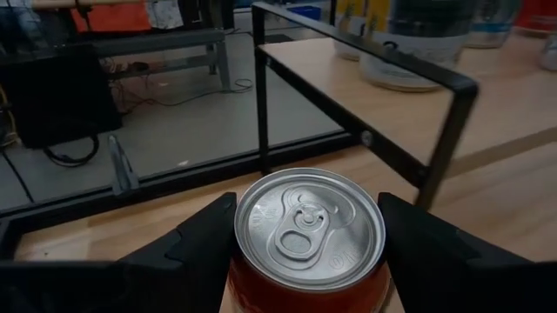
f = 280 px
offset to the red can at pixel <536, 20>, gripper frame:
23 cm right, 9 cm up and 19 cm forward
